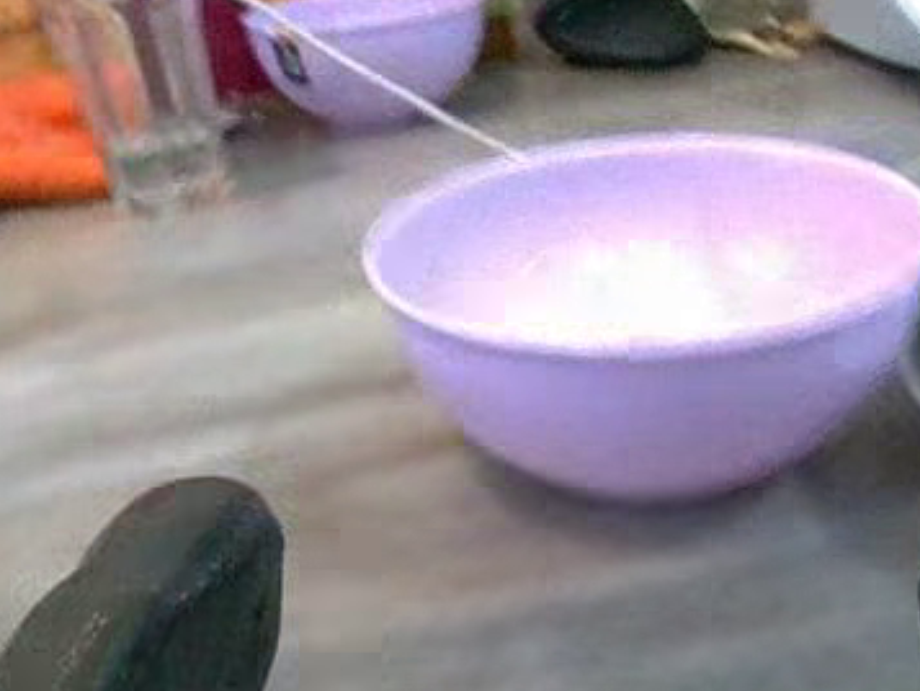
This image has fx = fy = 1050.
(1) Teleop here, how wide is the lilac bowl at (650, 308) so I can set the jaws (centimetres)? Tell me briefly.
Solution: The physical width of the lilac bowl at (650, 308) comes out to 11.4 cm.
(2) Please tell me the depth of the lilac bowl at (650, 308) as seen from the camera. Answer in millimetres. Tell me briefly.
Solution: The lilac bowl at (650, 308) is at a depth of 305 mm.
